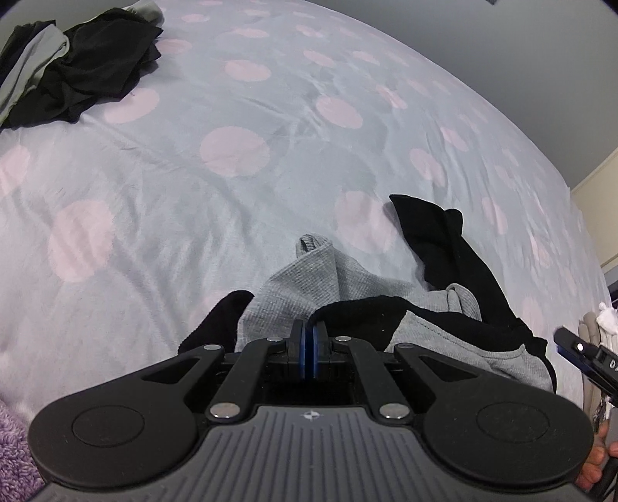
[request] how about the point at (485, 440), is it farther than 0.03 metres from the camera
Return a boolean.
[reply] True
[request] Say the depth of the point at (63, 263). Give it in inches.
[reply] Around 6.1 inches.
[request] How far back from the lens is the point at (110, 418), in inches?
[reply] Around 1.9 inches.
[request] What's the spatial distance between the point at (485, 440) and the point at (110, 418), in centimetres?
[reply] Around 8.3 centimetres.
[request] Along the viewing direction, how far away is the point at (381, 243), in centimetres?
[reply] Around 26.7 centimetres.
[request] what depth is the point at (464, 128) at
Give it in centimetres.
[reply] Around 53.5 centimetres.
